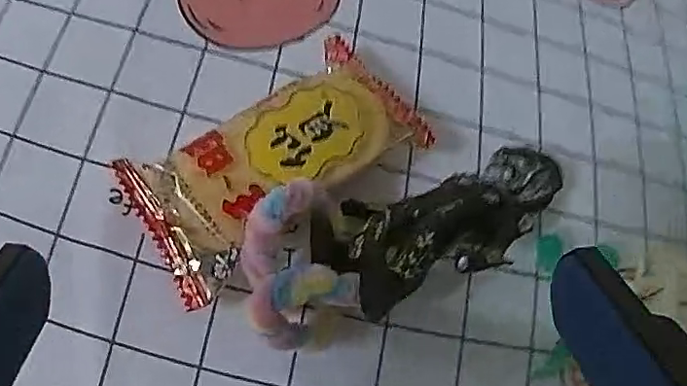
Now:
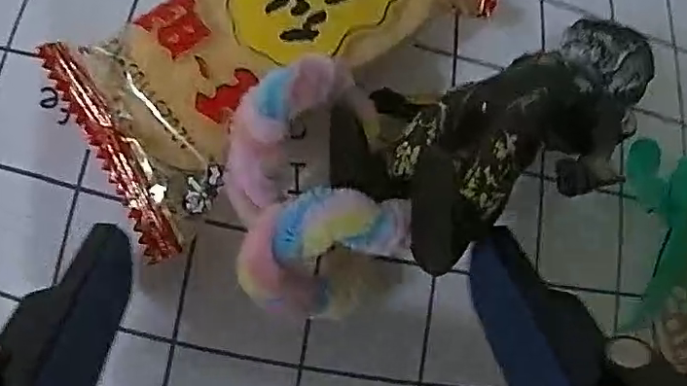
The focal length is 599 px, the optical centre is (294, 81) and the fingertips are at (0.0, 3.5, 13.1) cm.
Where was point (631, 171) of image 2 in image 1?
[540, 258]
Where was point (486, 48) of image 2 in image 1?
[431, 167]
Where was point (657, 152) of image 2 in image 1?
[559, 243]
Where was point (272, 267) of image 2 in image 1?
[270, 315]
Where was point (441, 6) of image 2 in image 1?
[397, 139]
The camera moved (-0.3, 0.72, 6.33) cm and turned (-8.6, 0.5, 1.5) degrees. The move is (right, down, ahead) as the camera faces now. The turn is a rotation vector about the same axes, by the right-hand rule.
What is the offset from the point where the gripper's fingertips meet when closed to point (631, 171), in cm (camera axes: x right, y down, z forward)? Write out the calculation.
In image 1: (540, 258)
Lens distortion: too large to triangulate
Estimated depth ≈ 14.4 cm
Right of the camera ≈ 9.2 cm
Down from the camera ≈ 2.5 cm
From the fingertips = (right, down, depth) − fingertips = (9.2, 2.5, 14.4) − (0.0, 3.5, 13.1) = (9.2, -1.0, 1.3) cm
If I closed now, would that point be between the fingertips? no
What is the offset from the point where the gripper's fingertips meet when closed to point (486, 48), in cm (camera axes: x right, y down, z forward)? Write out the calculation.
In image 1: (431, 167)
Lens distortion: small
Corrected for the turn = (431, 167) rotated by (8.6, -0.5, -1.5) degrees = (425, 73)
Parallax in x = 425 − 486 = -61 px
Pixels from centre = 425 − 294 = 131 px
Depth = (focal length × move right − pixels from centre × move ahead) / parallax = (599 × (-0.3) − 131 × 6.33) / (-61) = (-179.7 − 829.23) / (-61) = -1008.93 / (-61) = 16.5 cm
Right of the camera ≈ 5.5 cm
Down from the camera ≈ -1.0 cm
From the fingertips = (right, down, depth) − fingertips = (5.5, -1.0, 16.5) − (0.0, 3.5, 13.1) = (5.5, -4.5, 3.4) cm
If I closed now, would that point be between the fingertips? no
